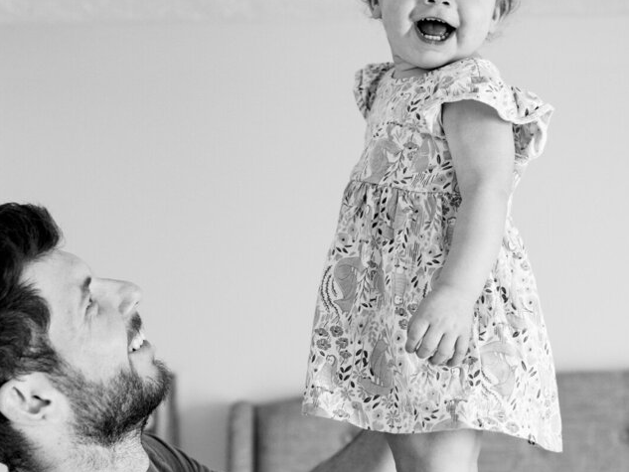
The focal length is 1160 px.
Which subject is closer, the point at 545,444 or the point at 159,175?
the point at 545,444

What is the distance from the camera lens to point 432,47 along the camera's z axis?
131 cm

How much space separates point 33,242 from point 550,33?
154 centimetres

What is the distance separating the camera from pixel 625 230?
8.27 feet

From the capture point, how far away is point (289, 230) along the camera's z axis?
254cm

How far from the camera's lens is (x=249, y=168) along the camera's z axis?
2550mm

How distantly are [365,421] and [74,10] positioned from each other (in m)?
1.43

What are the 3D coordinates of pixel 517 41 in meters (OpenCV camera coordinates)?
(0.45, -0.43, 2.54)

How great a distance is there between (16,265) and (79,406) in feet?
0.56

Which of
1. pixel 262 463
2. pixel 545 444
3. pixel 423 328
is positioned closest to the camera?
pixel 423 328

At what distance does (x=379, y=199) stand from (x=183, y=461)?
492 mm

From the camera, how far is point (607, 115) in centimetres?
253

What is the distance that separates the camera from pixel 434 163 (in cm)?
131

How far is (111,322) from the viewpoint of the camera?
136 cm

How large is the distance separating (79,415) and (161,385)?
0.10 metres

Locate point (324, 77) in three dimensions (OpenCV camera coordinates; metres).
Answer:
(0.02, -0.35, 2.55)

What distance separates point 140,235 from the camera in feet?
8.34

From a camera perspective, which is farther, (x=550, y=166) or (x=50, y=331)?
(x=550, y=166)

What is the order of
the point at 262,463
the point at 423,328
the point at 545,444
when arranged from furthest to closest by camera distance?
the point at 262,463, the point at 545,444, the point at 423,328

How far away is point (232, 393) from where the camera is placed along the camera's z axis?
2529mm

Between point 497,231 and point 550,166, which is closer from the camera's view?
point 497,231

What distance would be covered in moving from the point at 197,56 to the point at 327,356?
1346mm

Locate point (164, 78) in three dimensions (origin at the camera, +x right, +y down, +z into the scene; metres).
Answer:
(-0.33, -0.34, 2.56)
